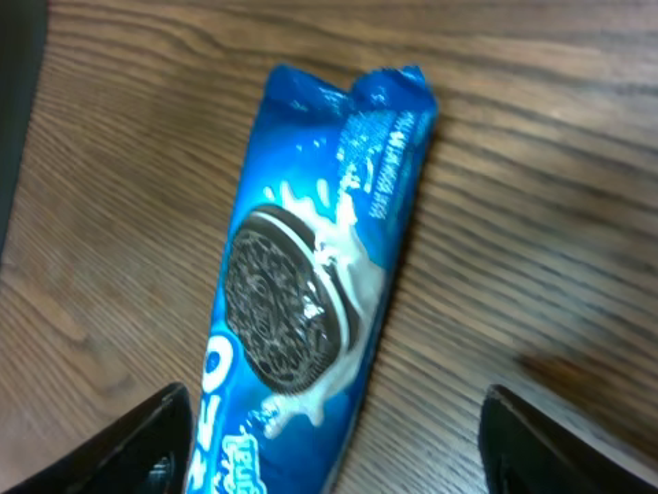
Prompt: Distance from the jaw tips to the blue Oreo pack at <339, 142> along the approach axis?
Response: 4.0 centimetres

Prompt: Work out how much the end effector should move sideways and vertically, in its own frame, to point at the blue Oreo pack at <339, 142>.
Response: 0.1 centimetres to the right, 4.8 centimetres up

